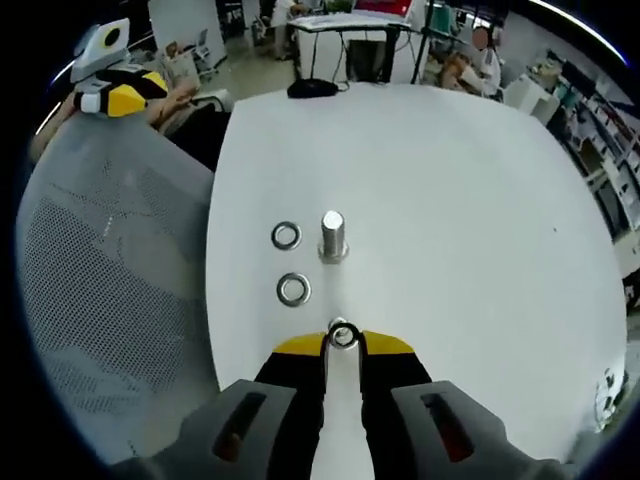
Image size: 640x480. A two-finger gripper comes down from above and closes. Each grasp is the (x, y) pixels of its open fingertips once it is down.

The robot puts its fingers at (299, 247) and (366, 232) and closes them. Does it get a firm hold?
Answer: Yes

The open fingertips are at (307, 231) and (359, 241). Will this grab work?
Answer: Yes

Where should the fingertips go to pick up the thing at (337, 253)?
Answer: [[310, 228], [357, 246]]

